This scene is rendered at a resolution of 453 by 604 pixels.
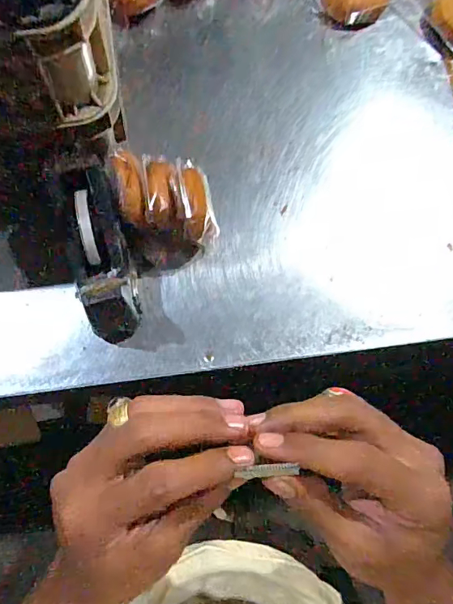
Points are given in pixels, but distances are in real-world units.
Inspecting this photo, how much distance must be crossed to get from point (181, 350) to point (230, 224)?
191mm

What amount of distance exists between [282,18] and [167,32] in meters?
0.174

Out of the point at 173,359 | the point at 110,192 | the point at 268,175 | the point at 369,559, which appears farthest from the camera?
the point at 268,175

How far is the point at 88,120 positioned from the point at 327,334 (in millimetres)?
393

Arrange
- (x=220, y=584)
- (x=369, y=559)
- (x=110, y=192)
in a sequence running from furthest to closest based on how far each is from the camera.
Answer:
(x=110, y=192)
(x=220, y=584)
(x=369, y=559)

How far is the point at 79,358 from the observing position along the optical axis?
1.973ft

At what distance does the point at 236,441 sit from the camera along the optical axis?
235 mm

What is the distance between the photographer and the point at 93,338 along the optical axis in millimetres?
603

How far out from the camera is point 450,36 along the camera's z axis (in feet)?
2.441

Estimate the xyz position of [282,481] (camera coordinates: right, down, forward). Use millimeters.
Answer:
(28, 89, 229)

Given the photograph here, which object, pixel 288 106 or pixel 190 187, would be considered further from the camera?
pixel 288 106

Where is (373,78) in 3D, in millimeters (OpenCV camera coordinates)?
(220, -334, 746)

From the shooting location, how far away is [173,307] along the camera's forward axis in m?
0.622

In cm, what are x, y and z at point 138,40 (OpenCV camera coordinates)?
(-13.1, -38.6, 71.9)

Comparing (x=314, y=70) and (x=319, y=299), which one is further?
(x=314, y=70)

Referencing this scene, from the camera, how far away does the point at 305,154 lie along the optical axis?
2.282ft

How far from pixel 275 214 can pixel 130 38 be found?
13.55 inches

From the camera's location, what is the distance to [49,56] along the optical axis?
465 millimetres

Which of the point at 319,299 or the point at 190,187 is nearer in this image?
the point at 190,187

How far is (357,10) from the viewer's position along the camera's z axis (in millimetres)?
729

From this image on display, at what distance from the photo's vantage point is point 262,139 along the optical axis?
711mm

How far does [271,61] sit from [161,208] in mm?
325

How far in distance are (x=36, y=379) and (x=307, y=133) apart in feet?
1.679
